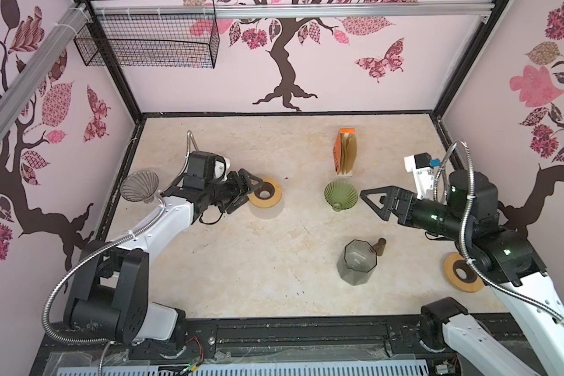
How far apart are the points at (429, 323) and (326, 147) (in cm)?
60.7
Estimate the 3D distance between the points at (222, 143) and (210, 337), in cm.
61.2
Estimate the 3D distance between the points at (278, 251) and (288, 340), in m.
0.217
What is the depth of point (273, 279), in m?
0.851
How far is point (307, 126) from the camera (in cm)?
119.9
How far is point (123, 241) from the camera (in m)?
0.476
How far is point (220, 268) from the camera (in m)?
0.867
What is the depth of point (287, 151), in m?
1.119
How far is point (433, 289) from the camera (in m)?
0.835
